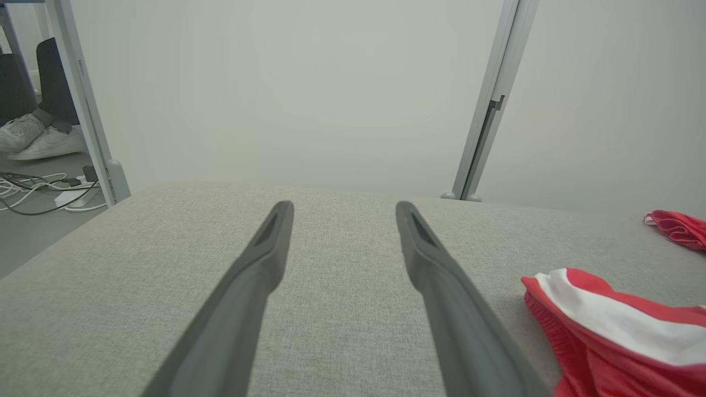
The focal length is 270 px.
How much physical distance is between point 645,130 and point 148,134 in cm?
129.7

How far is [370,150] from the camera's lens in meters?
0.715

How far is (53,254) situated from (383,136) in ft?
2.022

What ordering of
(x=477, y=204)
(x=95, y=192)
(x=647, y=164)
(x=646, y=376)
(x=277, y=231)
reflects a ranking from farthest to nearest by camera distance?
1. (x=95, y=192)
2. (x=647, y=164)
3. (x=477, y=204)
4. (x=646, y=376)
5. (x=277, y=231)

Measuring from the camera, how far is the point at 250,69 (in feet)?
2.108

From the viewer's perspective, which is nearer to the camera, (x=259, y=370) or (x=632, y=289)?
(x=259, y=370)

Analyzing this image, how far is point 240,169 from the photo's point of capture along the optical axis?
0.770 m

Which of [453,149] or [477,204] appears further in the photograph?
[453,149]

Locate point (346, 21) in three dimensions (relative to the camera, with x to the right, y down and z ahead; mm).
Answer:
(-10, -369, 583)

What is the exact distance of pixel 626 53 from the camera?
56.5cm

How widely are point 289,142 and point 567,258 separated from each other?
62.1 cm

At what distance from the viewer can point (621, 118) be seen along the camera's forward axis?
0.630 m

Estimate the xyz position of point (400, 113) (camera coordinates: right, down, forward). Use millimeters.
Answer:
(121, -191, 665)

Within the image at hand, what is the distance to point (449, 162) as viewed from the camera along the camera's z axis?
71.6cm

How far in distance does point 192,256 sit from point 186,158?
0.597 m

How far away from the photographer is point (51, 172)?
1.201 m

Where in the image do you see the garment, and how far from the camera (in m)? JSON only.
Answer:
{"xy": [607, 330], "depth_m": 0.153}

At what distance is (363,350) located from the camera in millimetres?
201
